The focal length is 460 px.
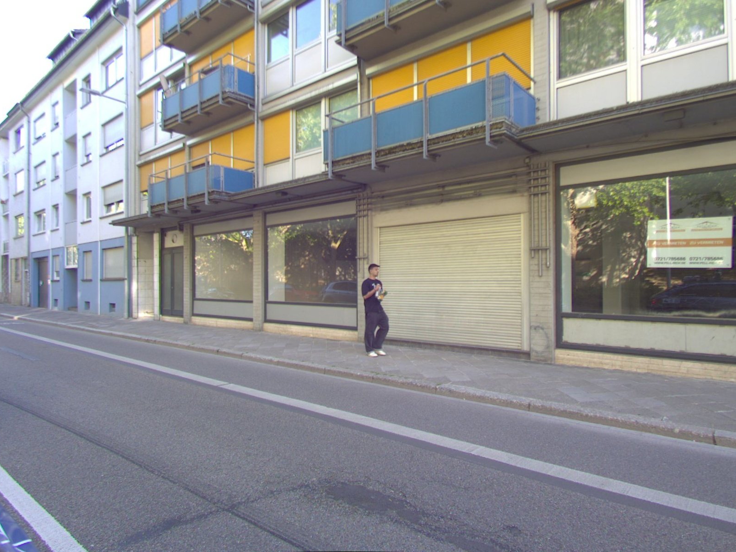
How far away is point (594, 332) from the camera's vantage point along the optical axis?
763 centimetres

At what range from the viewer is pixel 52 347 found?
37.7 feet

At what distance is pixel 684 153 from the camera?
22.5 feet

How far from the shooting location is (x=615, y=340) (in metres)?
7.42

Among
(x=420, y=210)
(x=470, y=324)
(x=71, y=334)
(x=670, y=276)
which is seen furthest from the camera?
(x=670, y=276)

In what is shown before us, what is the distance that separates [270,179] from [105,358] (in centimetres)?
618

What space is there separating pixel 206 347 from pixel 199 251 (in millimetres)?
5888

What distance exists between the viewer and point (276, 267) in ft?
43.8

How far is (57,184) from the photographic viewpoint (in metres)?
24.6

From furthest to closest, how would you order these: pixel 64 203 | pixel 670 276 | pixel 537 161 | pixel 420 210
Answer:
pixel 64 203 > pixel 670 276 > pixel 420 210 > pixel 537 161

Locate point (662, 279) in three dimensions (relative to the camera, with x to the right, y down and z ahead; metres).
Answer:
(11.33, 0.13, 18.20)

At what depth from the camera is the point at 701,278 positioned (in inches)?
714

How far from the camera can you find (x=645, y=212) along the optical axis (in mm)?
13599

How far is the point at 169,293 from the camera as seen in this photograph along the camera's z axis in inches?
647

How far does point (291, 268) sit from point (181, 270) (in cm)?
459

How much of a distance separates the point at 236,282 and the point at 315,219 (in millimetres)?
6504

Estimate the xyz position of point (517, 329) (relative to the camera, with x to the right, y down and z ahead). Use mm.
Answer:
(2688, 930, 8396)

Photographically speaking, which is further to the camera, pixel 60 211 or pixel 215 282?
pixel 60 211

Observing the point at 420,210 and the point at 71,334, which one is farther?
the point at 71,334

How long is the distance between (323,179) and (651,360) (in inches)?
269

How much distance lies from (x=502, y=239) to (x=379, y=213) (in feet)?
9.62

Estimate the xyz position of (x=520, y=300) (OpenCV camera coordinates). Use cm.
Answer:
(274, 42, 837)

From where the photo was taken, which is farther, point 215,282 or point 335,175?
point 215,282
